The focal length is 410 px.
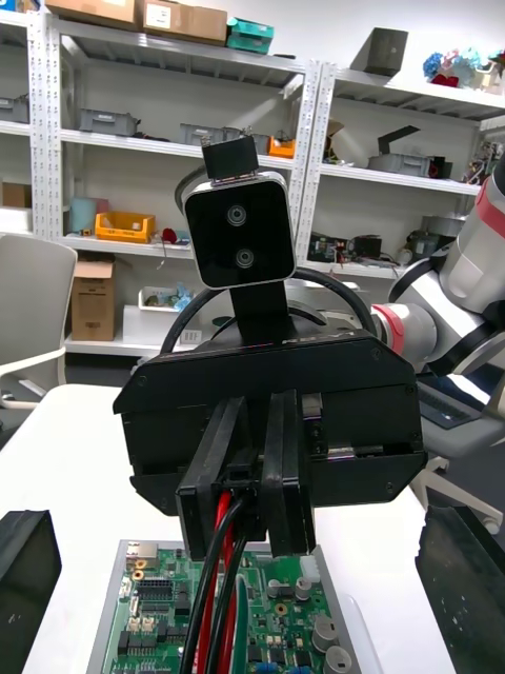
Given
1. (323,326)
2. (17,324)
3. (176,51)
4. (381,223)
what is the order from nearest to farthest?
(323,326), (17,324), (176,51), (381,223)

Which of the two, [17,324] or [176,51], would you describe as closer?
[17,324]

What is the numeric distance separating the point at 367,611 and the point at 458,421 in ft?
4.054

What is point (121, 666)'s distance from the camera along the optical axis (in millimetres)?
285

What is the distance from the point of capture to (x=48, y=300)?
1.271 m

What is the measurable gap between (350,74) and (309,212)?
0.781 meters

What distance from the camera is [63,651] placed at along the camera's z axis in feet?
1.394

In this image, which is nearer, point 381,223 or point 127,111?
point 127,111

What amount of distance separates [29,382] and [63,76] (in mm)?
1830

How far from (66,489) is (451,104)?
2.943 m

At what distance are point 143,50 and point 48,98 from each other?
568mm

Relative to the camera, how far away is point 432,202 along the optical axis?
306.4 centimetres

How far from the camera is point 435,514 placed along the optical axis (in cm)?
9.9

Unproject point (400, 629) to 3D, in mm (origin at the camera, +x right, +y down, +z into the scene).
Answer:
(182, 354, 491)

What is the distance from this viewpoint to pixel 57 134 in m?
2.181

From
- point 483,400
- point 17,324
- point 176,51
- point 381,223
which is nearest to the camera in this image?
point 17,324

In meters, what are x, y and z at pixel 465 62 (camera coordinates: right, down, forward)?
(1.228, -1.548, 2.314)

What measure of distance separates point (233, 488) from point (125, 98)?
303.1 cm

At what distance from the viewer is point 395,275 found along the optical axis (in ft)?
9.173

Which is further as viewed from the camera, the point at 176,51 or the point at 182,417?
the point at 176,51

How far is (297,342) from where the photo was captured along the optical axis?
166 mm

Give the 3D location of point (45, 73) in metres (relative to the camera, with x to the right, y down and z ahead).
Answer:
(-1.033, -1.335, 2.075)

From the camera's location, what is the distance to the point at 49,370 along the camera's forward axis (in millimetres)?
1358
